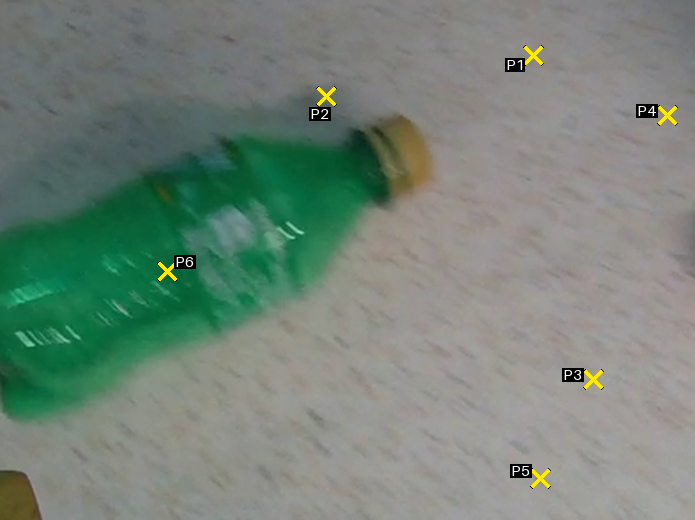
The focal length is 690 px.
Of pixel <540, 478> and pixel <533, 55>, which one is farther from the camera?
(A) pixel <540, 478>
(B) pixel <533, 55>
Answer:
B
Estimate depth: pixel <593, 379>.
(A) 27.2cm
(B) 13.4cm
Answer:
A
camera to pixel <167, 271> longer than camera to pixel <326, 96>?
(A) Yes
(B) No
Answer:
B
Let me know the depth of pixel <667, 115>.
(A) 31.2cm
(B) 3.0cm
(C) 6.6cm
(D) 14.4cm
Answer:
A
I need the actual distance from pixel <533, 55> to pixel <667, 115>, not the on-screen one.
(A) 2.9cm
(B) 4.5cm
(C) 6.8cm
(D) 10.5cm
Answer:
C
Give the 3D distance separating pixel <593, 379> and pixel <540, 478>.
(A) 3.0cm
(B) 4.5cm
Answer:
B
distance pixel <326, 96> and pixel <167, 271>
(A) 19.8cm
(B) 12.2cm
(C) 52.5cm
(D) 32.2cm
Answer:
B
